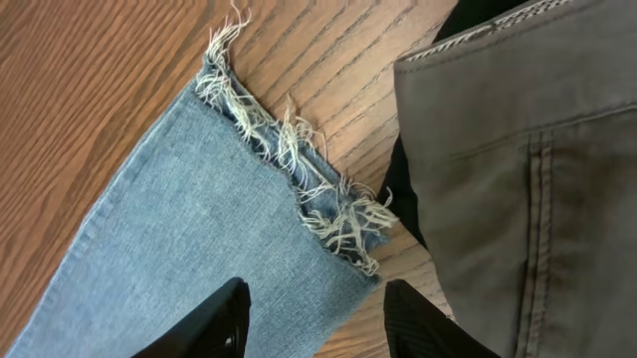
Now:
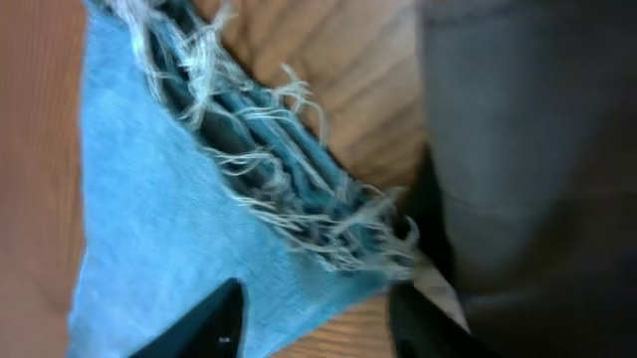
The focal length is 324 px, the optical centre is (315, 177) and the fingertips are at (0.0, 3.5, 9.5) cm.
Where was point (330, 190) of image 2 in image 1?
[330, 189]
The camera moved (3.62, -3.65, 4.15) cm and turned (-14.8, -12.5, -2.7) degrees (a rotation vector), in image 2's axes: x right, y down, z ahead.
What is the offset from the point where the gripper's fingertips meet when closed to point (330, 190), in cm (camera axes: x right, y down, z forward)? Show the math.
Same point in image 1: (330, 189)
Lens distortion: small
With the camera's turn undone = (330, 189) rotated by (14.8, 12.5, 2.7) degrees = (406, 105)
Disparity in y = 105 − 190 = -85 px
Pixels from centre = 105 − 177 = -72 px
Depth = (focal length × move down − pixels from centre × move ahead) / disparity = (324 × (-3.65) − (-72) × 4.15) / (-85) = (-1182.6 − (-298.8)) / (-85) = -883.8 / (-85) = 10.4 cm
Right of the camera = (x − centre x) × depth / focal length = (330 − 315) × 10.4 / 324 = 0.5 cm
Down from the camera = (y − centre y) × depth / focal length = (190 − 177) × 10.4 / 324 = 0.4 cm
Offset = (right, down, depth) − fingertips = (0.5, 0.4, 10.4) − (0.0, 3.5, 9.5) = (0.5, -3.1, 0.9) cm
Between the fingers? no
